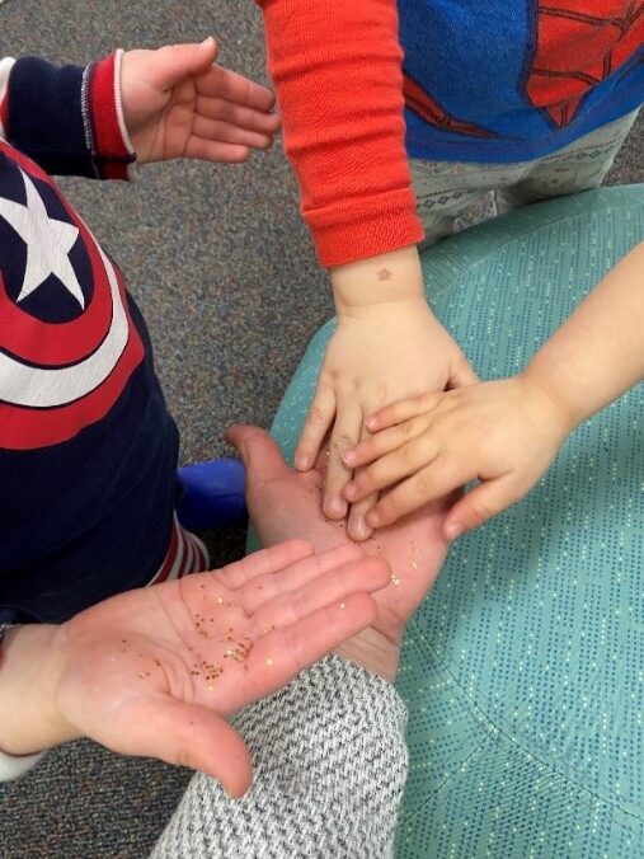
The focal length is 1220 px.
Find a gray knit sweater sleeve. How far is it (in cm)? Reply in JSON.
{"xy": [305, 775], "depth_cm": 55.0}
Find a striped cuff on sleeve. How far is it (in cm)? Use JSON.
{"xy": [107, 120], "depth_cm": 65.9}
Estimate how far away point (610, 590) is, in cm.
61.3
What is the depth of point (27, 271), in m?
0.557
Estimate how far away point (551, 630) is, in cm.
61.0
